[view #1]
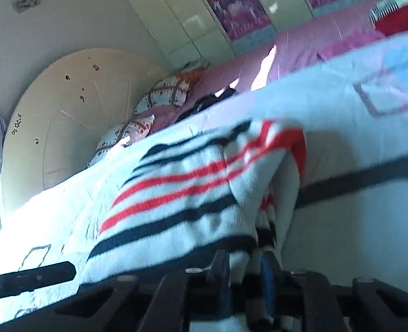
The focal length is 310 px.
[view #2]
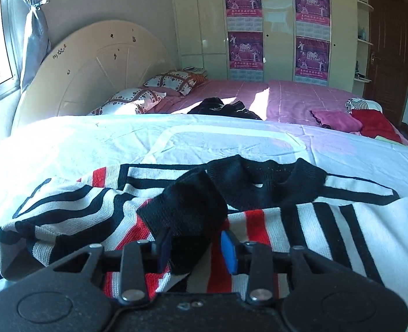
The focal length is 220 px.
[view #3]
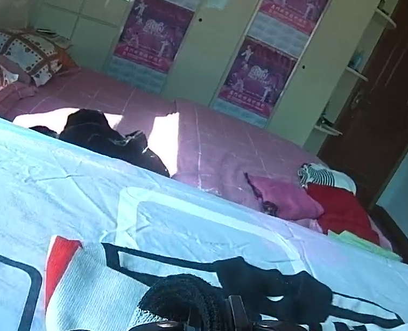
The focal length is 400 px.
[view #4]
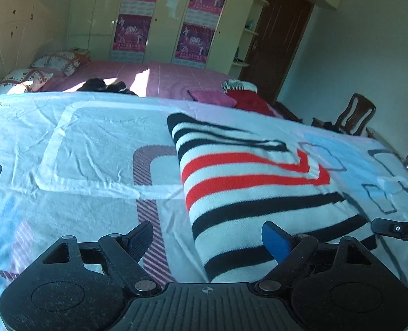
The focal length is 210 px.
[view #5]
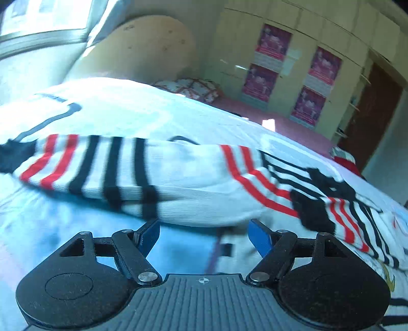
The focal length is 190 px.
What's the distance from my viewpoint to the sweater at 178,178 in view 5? 0.23 metres
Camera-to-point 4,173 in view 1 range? 1.24 metres
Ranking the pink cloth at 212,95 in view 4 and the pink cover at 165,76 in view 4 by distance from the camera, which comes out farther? the pink cover
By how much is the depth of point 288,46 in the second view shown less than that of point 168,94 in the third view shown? 0.70 metres
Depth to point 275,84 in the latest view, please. 2.22 metres
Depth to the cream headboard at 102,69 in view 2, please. 1.24 metres
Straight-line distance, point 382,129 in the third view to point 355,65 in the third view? 0.73 metres
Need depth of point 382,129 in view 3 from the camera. 3.41 metres
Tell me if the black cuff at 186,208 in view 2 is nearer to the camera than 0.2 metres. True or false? true
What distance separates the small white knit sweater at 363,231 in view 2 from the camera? 0.18 metres
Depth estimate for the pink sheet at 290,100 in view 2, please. 1.24 metres
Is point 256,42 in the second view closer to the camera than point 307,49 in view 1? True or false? false
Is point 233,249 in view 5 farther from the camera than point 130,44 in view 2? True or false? false
